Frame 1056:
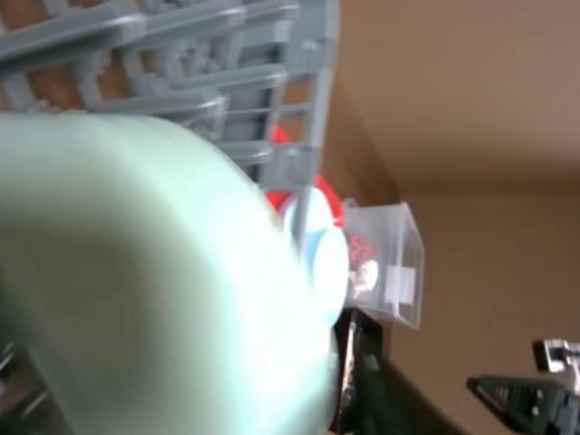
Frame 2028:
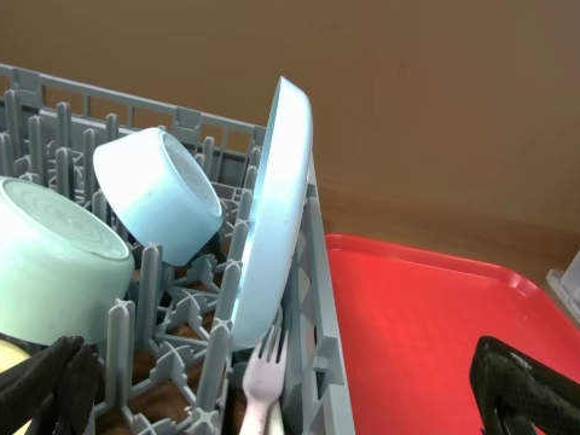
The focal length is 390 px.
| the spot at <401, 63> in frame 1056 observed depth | 57.9 centimeters |
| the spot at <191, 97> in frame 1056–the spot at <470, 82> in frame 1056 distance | 55.2 centimeters |
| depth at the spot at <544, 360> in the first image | 51.2 centimeters |
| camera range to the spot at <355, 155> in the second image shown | 62.5 centimeters |
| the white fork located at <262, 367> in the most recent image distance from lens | 25.2 centimeters |
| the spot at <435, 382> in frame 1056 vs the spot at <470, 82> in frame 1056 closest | the spot at <470, 82> in frame 1056 |
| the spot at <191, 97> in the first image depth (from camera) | 19.0 centimeters |
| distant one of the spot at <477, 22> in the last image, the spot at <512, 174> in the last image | the spot at <512, 174> in the last image |
